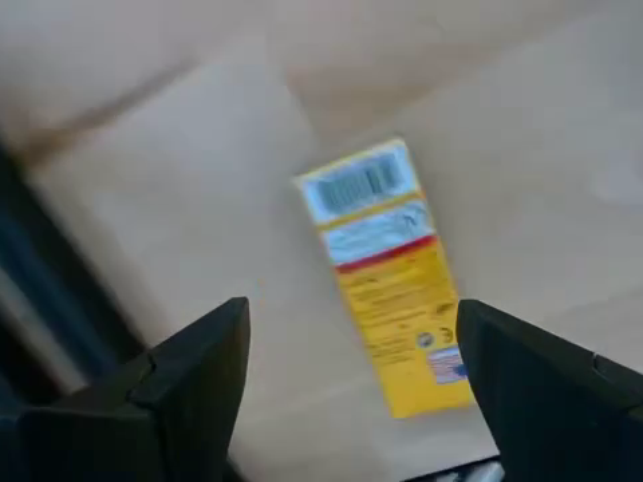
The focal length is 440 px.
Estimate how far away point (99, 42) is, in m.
0.141
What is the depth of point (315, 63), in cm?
13.4
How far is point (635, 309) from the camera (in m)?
0.144
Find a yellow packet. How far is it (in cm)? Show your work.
Location: (389, 275)
Edge pixels: (347, 303), (447, 265)
Size in the image = sqrt((447 - 347)^2 + (303 - 265)^2) = 107 px
Actual size ≈ 3.5 cm
Distance from the camera = focal length * actual size / size in the image = 440 * 3.5 / 107 = 14.4 cm
